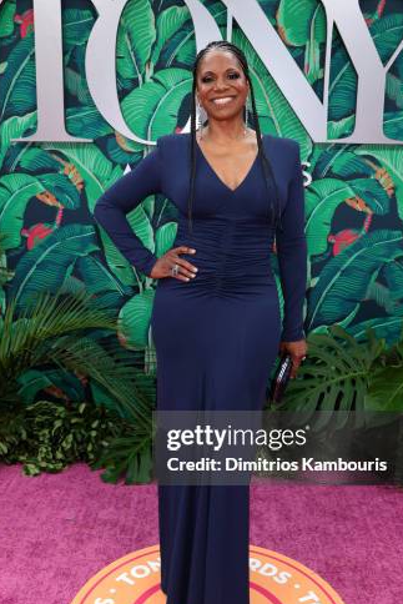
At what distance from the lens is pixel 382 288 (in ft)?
11.4

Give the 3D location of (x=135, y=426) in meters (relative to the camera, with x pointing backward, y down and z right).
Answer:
(-3.36, 0.62, -0.33)

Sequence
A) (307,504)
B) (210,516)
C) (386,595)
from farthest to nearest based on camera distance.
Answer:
(307,504)
(386,595)
(210,516)

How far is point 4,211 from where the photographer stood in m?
3.41

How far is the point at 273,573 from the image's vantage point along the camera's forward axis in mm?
2496

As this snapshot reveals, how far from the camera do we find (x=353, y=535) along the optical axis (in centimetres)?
278

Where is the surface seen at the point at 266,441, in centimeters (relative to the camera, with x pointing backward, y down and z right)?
(-341, 71, 33)

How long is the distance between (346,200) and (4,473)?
2141 mm

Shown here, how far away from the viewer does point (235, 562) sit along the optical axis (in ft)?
6.60

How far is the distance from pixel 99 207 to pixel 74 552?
1392 millimetres

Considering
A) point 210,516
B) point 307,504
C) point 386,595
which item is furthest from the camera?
point 307,504

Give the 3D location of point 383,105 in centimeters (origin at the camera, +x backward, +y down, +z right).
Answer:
(-319, -93, 86)

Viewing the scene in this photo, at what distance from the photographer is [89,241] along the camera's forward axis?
344cm

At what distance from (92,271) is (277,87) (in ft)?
4.21

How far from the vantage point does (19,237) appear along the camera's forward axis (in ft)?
11.3

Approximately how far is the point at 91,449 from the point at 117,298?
0.78 meters

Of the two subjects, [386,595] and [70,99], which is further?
[70,99]

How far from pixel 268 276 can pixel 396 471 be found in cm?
164

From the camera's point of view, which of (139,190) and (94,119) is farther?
(94,119)

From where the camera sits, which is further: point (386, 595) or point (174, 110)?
point (174, 110)

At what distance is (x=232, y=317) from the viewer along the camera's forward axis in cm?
193

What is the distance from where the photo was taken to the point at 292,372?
7.46ft

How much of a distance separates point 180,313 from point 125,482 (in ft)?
4.94
